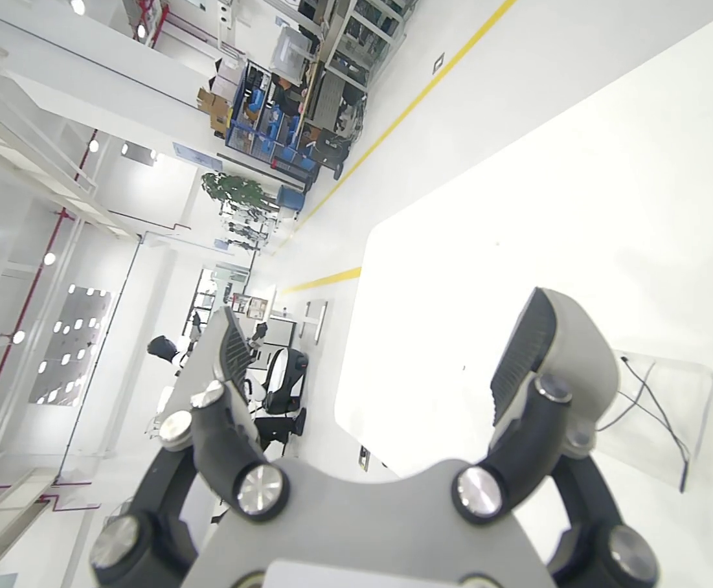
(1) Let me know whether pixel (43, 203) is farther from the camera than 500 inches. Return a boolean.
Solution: false
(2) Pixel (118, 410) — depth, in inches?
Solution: I'd say 228.7 inches.
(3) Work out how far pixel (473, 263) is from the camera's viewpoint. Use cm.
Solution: Depth: 48.3 centimeters.
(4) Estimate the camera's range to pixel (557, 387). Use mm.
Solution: I'd estimate 73 millimeters.
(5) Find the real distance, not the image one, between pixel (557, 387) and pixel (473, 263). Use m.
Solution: ~0.443 meters
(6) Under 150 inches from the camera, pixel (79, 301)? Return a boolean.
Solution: false
